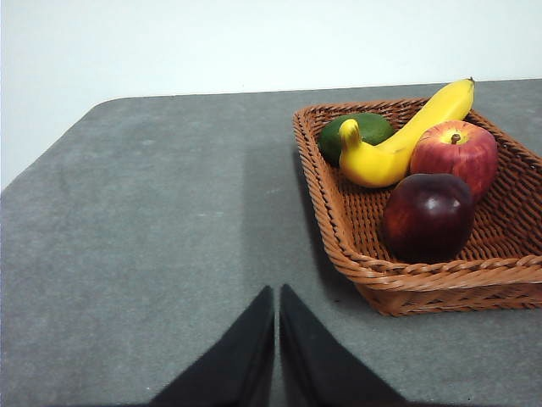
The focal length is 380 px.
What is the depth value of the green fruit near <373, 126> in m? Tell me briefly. The depth is 0.400 m.
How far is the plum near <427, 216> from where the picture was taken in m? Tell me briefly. I'd say 0.259 m.
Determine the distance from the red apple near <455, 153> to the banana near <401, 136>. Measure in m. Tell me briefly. 0.072 m
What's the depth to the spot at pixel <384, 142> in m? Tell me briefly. 0.375 m from the camera.
